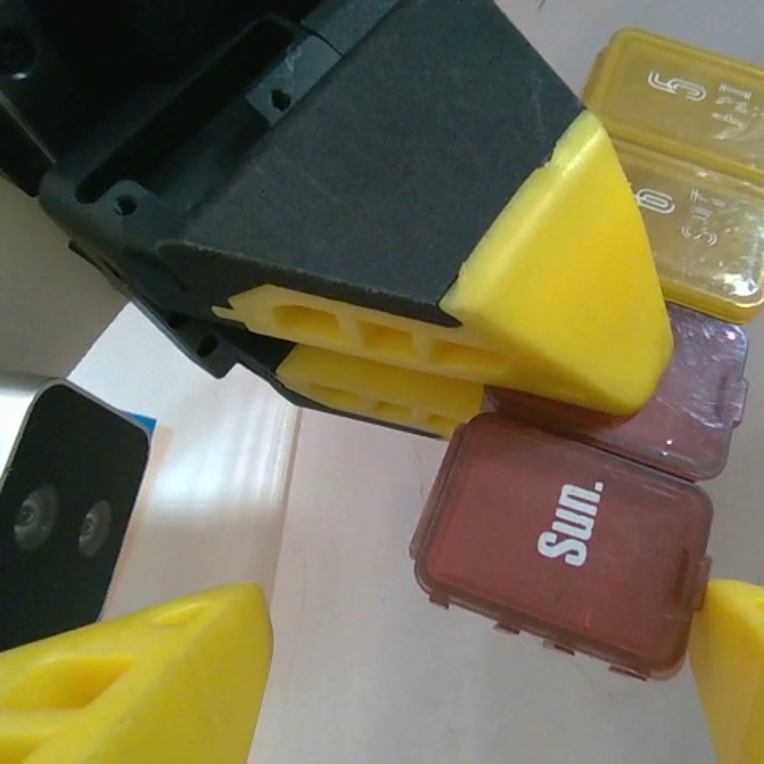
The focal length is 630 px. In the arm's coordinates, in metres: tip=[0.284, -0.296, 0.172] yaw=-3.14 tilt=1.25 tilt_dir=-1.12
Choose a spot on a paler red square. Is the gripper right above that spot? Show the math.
Paler red square: at (683, 382)
Where the gripper would land: (479, 614)
Error right in the image ≈ 0.032 m
Error up in the image ≈ 0.030 m
Image right, in the arm's axes = (cos(yaw), sin(yaw)) = (cos(-3.14), sin(-3.14)) = (-1.000, -0.002)
Image up, in the arm's axes = (-sin(yaw), cos(yaw)) = (0.002, -1.000)
Move = error right · image right + error up · image up = 0.032 · (-1.000, -0.002) + 0.030 · (0.002, -1.000) = (-0.032, -0.030) m
Goal = tip + move = (0.284, -0.296) + (-0.032, -0.030) = (0.252, -0.326) m
Length of the move = √((-0.032)² + (-0.030)²) = 0.044 m
Lined up (within 0.02 m)? 0.044 ≥ 0.02, so no
